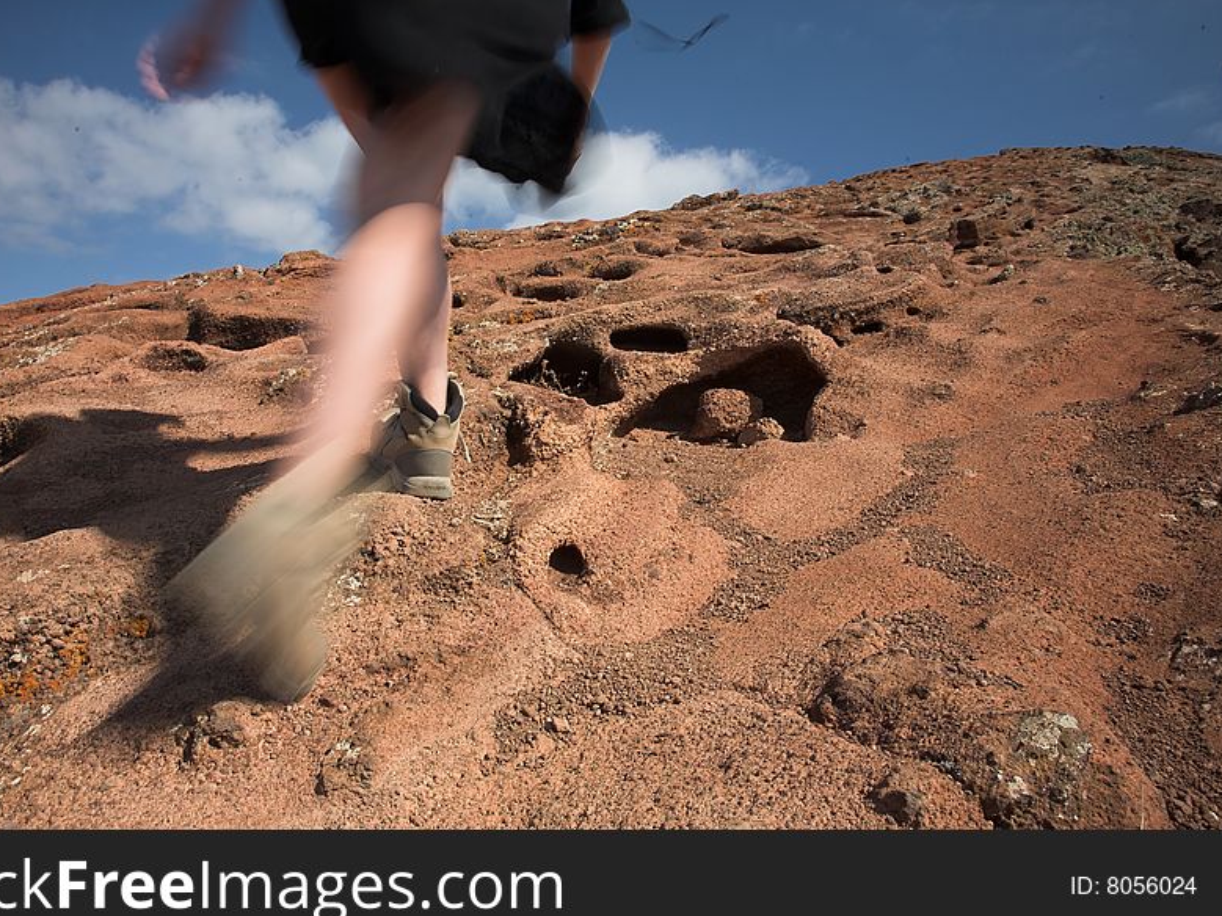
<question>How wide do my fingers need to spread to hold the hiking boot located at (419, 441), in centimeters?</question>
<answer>10 cm wide.</answer>
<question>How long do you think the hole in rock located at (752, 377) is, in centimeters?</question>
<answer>About 38 cm.</answer>
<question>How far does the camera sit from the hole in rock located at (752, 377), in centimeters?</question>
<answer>178 cm, roughly.</answer>
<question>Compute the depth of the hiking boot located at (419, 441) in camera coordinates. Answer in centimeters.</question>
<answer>The hiking boot located at (419, 441) sits about 113 cm away.</answer>
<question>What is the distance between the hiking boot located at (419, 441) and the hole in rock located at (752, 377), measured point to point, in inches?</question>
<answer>Looks like 33 in.</answer>
